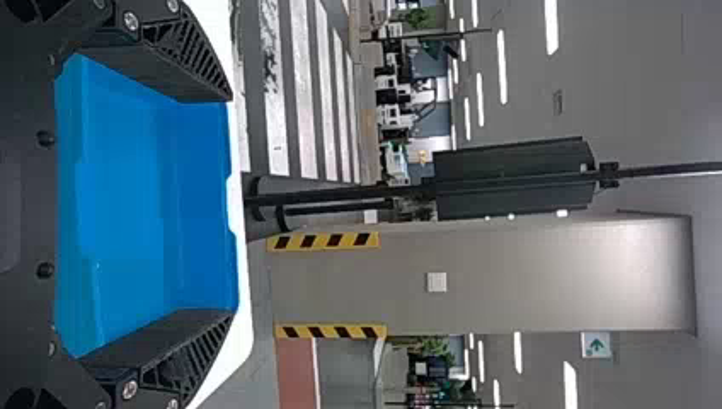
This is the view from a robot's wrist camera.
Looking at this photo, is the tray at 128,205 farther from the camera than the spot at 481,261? Nope
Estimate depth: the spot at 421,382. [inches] 278.0in
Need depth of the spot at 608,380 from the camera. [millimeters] 3306mm
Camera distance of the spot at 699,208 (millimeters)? 2150mm
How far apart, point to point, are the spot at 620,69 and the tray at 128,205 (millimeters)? 3500mm
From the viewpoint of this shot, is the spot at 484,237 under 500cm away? Yep
